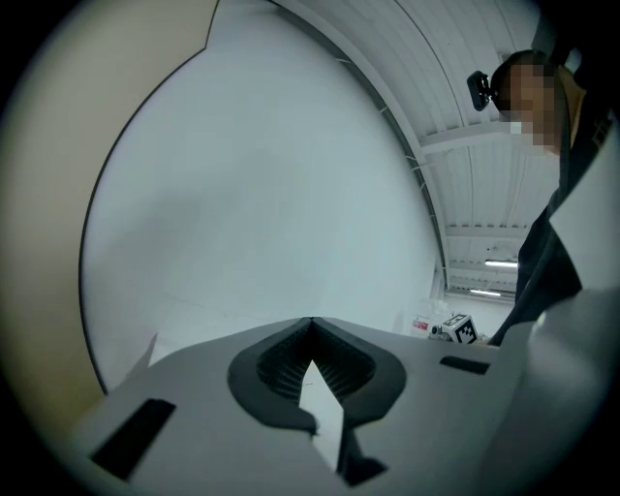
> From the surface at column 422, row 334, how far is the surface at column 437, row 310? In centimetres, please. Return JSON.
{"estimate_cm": 23}
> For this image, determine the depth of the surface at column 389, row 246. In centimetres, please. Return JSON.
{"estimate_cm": 104}
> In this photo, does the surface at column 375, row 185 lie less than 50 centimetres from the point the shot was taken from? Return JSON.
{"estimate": false}
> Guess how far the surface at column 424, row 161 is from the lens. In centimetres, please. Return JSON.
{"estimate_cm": 126}
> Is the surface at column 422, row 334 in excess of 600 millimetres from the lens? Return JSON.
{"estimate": true}
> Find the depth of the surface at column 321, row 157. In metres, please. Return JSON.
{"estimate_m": 0.61}
